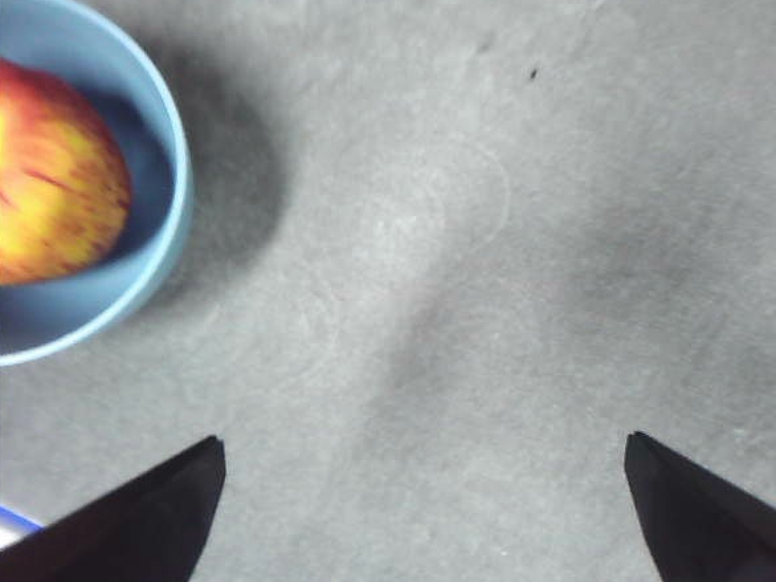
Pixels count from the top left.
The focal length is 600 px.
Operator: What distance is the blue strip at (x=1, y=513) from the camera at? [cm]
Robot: approx. 22.7 cm
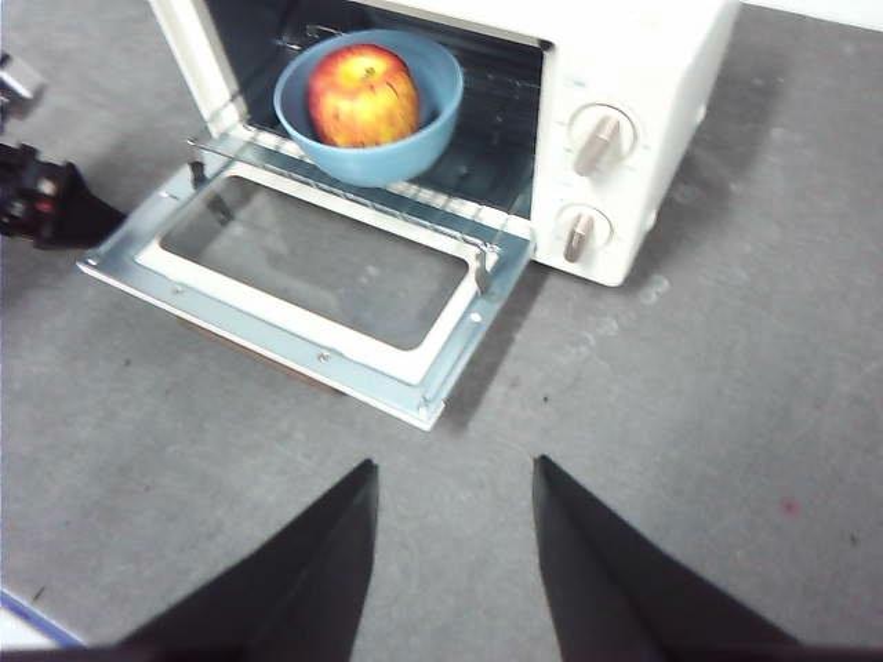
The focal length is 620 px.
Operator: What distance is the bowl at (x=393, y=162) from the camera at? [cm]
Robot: approx. 40.0 cm
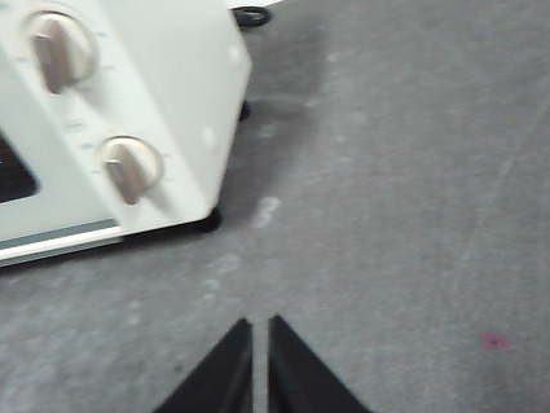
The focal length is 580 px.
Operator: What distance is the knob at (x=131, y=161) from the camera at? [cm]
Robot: approx. 32.9 cm
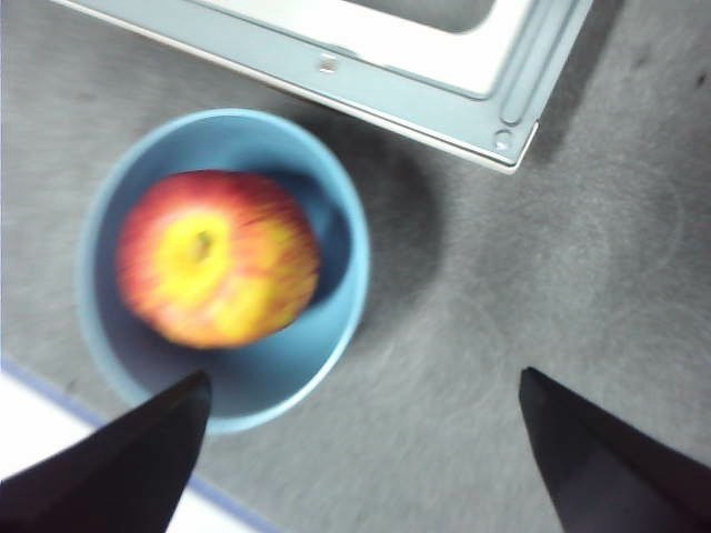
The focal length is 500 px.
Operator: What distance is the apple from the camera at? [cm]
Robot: approx. 17.9 cm
